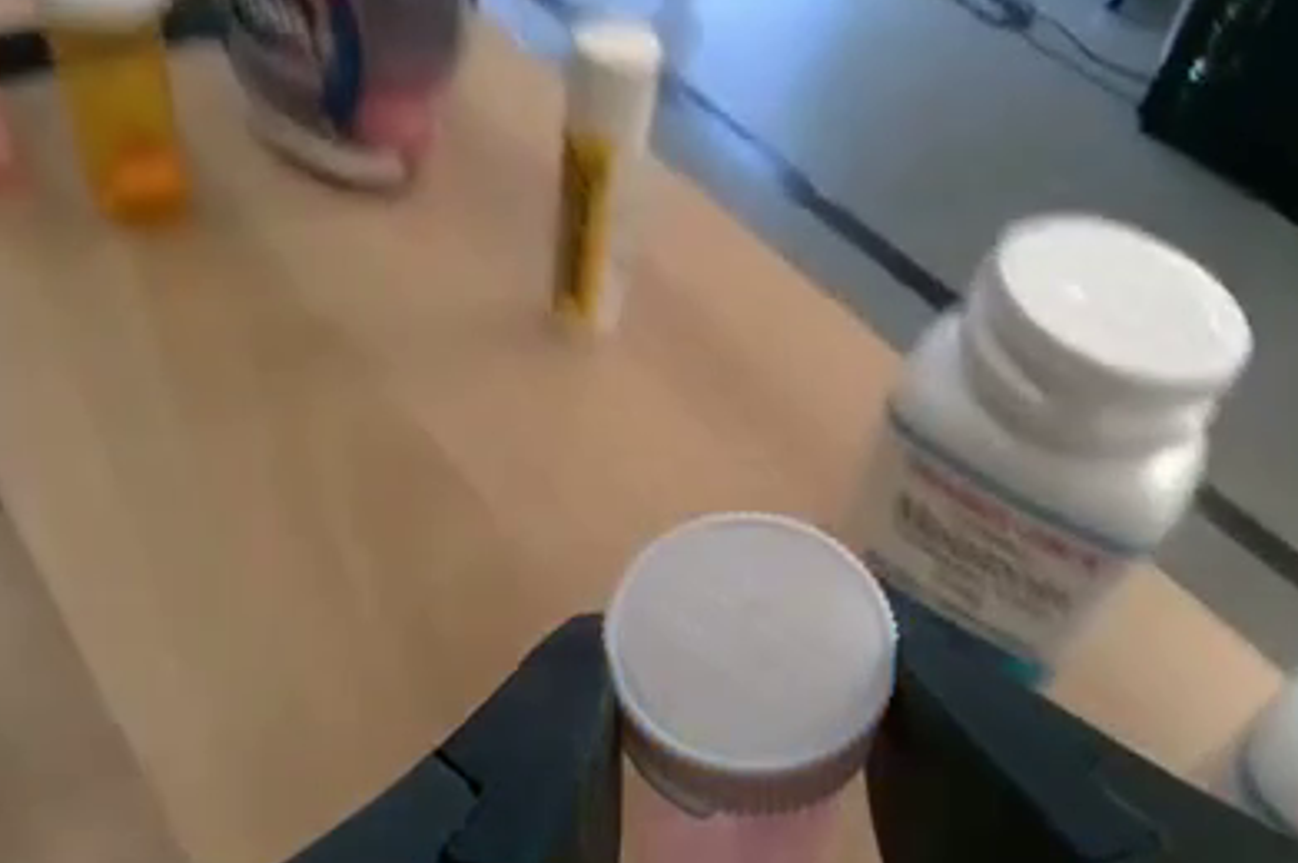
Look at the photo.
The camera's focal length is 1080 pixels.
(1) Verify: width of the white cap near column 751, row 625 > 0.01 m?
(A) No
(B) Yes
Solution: B
